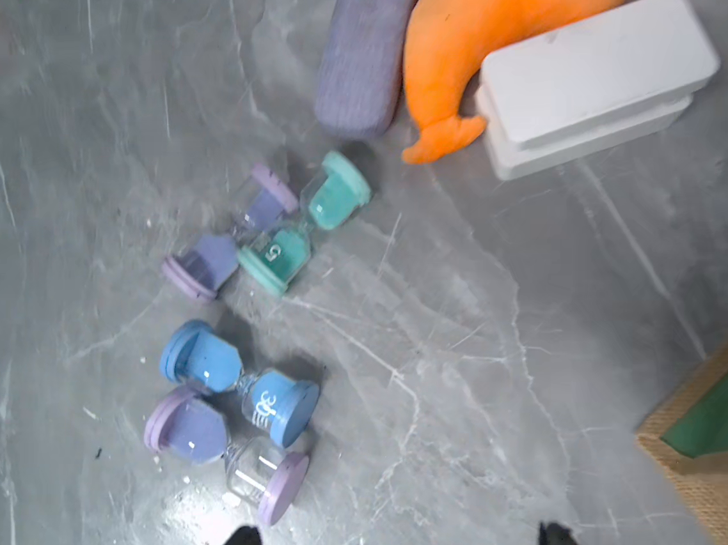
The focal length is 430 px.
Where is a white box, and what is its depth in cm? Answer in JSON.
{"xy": [620, 64], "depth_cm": 28.0}
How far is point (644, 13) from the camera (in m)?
0.285
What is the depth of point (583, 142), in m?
0.304
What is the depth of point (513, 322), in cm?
30.8
